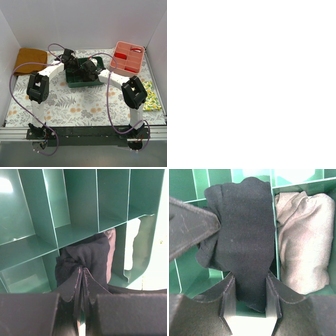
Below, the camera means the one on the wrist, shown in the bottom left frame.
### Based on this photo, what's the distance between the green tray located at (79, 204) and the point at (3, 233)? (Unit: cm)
11 centimeters or so.

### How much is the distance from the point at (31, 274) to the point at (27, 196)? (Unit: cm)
They're about 11 centimeters apart.

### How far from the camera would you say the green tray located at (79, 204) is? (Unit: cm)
The camera is 19 centimeters from the green tray located at (79, 204).

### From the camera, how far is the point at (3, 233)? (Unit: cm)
About 17 centimeters from the camera.

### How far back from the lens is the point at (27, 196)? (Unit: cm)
Close to 17 centimeters.

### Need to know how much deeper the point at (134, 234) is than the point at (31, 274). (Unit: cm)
3 centimeters.

